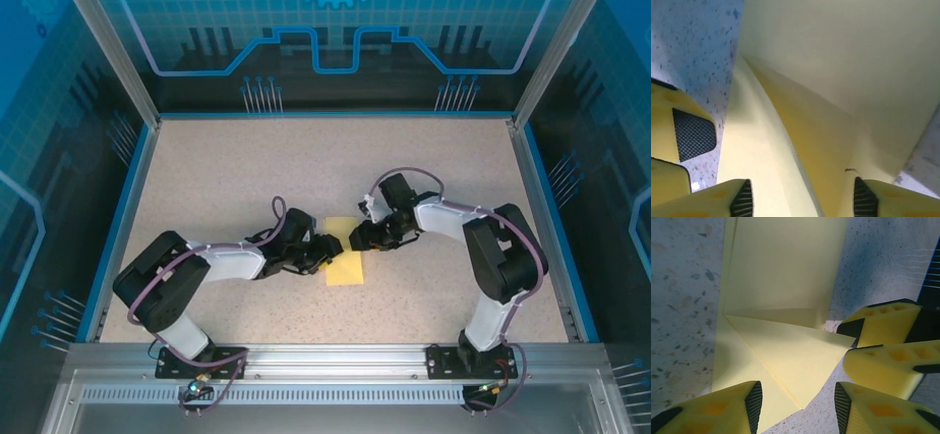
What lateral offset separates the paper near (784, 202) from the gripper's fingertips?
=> left 0.9 centimetres
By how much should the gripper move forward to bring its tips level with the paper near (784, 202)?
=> approx. 3.8 centimetres
